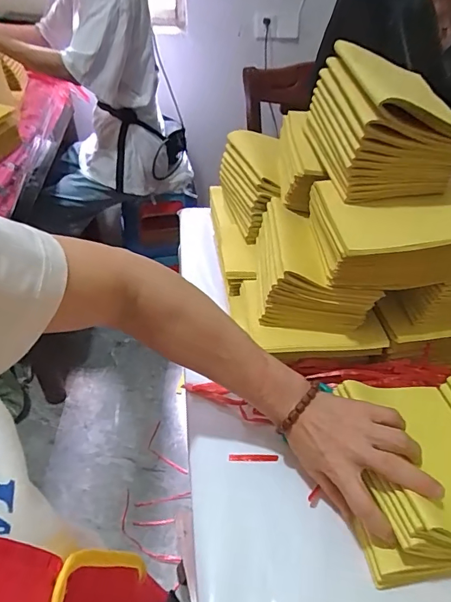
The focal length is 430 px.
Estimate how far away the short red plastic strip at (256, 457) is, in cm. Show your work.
Edges: (228, 457), (278, 457)
True span: about 5.3 cm
Apparent span = 278 - 228 = 50 px
Depth = focal length * true span / apparent span = 430 * 5.3 / 50 = 45.6 cm
